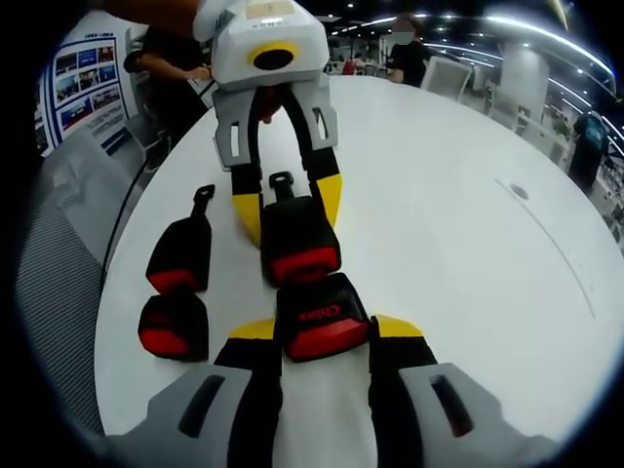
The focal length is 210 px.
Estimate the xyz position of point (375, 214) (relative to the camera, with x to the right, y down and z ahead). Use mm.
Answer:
(58, -18, 201)

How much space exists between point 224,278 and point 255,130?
12.1 centimetres

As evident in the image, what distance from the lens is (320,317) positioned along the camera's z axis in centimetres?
10.6

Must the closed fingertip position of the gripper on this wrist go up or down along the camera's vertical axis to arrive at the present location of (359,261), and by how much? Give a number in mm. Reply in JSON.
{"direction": "up", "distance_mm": 38}

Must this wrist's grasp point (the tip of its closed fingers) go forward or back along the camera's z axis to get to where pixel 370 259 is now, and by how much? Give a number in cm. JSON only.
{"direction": "forward", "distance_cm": 3.8}

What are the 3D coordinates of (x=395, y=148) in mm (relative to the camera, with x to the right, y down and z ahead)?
(129, -140, 310)

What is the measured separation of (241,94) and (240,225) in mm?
124

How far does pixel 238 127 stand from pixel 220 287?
0.123m

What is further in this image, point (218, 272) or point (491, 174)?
point (491, 174)

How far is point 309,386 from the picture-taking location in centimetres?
9.9

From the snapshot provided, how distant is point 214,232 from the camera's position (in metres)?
0.190

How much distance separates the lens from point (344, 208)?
208 mm

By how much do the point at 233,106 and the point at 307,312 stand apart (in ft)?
0.480

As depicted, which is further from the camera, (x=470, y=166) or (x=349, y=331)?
(x=470, y=166)

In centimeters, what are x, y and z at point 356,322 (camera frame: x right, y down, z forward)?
(2.1, 4.9, 10.4)

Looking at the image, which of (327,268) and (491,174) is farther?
(491,174)

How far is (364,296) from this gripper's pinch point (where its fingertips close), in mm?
36

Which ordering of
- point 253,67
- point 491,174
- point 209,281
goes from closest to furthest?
point 253,67 < point 209,281 < point 491,174

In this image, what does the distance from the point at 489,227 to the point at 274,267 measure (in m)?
0.239

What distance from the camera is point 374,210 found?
20.5cm

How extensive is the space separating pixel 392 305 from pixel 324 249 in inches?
2.54

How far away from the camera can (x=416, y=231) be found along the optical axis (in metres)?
0.183

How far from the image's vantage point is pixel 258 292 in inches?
5.75

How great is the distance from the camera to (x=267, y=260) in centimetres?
13.0

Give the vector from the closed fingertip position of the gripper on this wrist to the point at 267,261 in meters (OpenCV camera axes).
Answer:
(-0.037, -0.042, 0.005)

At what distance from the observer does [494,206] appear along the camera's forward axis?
0.209 m

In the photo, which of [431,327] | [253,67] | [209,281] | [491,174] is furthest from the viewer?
[491,174]
